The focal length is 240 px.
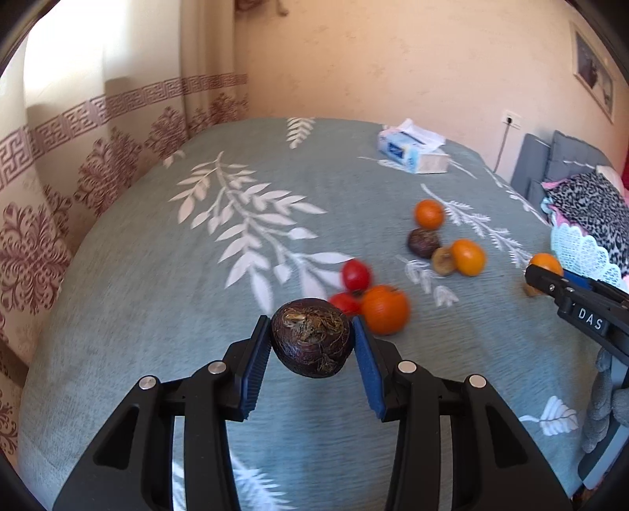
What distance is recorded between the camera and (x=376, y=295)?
171mm

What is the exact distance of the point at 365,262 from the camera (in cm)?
23.5

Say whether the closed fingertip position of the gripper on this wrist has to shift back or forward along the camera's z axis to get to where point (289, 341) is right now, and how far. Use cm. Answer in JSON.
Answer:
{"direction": "back", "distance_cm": 2.8}

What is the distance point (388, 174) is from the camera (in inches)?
14.87

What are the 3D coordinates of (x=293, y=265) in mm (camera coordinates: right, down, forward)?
(-18, 5, 226)

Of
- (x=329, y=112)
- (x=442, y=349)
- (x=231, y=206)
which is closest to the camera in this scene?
(x=442, y=349)

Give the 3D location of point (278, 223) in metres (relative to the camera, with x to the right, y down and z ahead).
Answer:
(-0.038, -0.042, 0.271)

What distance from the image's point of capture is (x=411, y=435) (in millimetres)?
45

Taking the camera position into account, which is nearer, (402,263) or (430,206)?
(402,263)

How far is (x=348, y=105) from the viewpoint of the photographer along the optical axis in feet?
3.291

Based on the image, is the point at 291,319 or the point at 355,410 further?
the point at 355,410

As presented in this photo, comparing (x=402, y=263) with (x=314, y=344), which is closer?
(x=314, y=344)

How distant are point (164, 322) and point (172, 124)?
52.1 centimetres

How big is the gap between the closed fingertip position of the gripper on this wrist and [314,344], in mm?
31

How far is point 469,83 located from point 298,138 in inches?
46.87

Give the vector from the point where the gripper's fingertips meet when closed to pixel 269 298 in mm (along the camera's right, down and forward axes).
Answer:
(-35, -3, 67)

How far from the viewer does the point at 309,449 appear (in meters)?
0.113

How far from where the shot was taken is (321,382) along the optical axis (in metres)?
0.147

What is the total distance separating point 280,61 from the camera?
84.8cm

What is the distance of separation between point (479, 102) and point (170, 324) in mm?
1603

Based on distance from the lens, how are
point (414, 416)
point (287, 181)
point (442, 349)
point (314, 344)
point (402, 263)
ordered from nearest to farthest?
point (414, 416) < point (314, 344) < point (442, 349) < point (402, 263) < point (287, 181)

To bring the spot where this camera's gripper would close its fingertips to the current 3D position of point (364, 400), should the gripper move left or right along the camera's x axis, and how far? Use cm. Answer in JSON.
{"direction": "right", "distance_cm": 3.5}

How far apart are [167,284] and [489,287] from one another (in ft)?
1.084

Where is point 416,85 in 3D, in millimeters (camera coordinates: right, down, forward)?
(525, -881, 903)

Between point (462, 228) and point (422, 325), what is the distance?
184 millimetres

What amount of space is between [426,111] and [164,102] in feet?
3.919

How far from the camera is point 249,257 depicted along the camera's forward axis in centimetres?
23.0
